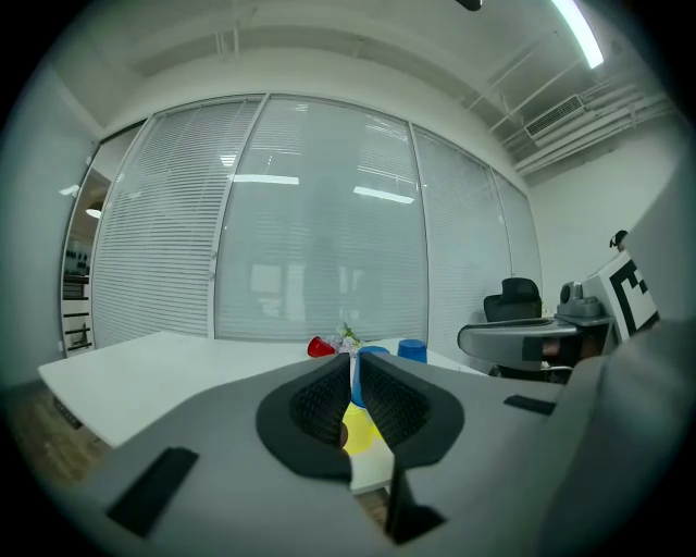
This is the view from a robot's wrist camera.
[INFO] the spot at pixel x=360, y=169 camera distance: 84.2 centimetres
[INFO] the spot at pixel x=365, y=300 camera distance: 78.4 centimetres
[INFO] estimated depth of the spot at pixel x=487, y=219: 114.1 centimetres
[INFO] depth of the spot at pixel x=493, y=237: 113.7 centimetres
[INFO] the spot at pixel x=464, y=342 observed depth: 11.3 centimetres
